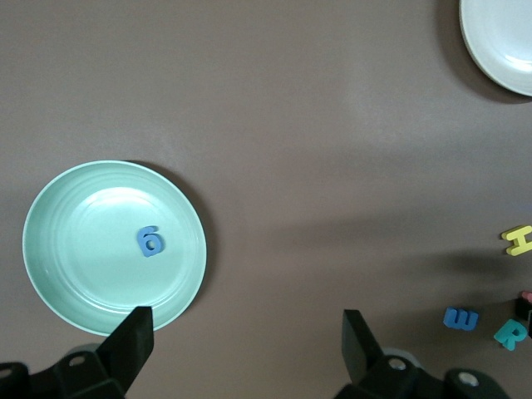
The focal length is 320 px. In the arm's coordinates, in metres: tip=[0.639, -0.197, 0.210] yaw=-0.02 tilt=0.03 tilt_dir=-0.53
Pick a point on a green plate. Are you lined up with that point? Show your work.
Green plate: at (91, 266)
Going straight down, the gripper lands at: (255, 237)
Offset right in the picture ≈ -0.189 m
Offset up in the picture ≈ -0.028 m
Picture right, in the arm's axes = (cos(yaw), sin(yaw)) = (cos(-0.02), sin(-0.02)) = (1.000, -0.020)
Picture up, in the arm's axes = (-sin(yaw), cos(yaw)) = (0.020, 1.000)
Move = offset right * picture right + offset up * picture up = -0.189 * (1.000, -0.020) + (-0.028) * (0.020, 1.000) = (-0.190, -0.024) m
New position = tip + move = (0.639, -0.197) + (-0.190, -0.024) = (0.449, -0.221) m
Length of the move = sqrt((-0.190)^2 + (-0.024)^2) = 0.192 m
Lined up (within 0.02 m)? 0.192 >= 0.02, so no
